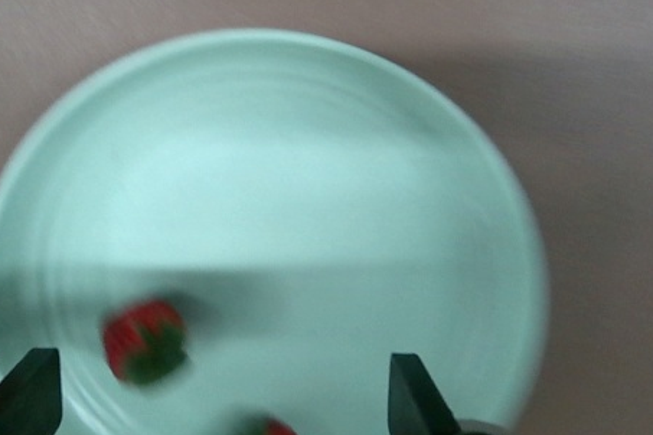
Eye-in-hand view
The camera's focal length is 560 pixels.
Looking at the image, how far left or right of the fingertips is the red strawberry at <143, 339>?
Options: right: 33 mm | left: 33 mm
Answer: left: 33 mm
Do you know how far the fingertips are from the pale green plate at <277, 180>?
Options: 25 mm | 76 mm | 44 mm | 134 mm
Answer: 76 mm
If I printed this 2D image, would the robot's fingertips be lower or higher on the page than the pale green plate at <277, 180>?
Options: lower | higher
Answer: lower
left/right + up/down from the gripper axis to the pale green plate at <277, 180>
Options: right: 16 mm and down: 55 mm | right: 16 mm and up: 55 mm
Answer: right: 16 mm and up: 55 mm
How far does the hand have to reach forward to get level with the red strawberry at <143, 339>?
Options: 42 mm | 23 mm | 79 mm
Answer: 42 mm
